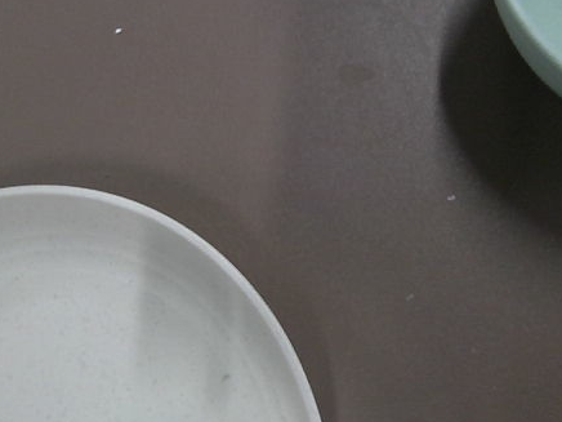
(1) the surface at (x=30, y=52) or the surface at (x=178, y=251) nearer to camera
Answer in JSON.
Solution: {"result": "surface at (x=178, y=251)"}
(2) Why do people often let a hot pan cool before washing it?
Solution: Sudden cold water can warp the hot metal, and a cooler pan is safer to handle.
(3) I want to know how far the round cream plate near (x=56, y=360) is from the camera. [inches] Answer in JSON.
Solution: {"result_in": 8.6}
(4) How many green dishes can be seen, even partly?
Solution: One
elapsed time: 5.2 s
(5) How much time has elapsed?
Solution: 5.2 s
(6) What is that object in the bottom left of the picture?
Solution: A pale round dish
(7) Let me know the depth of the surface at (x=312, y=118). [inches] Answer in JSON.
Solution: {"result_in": 8.5}
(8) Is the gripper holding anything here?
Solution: No, nothing visible
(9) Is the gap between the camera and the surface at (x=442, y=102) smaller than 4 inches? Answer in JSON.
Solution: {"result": false}
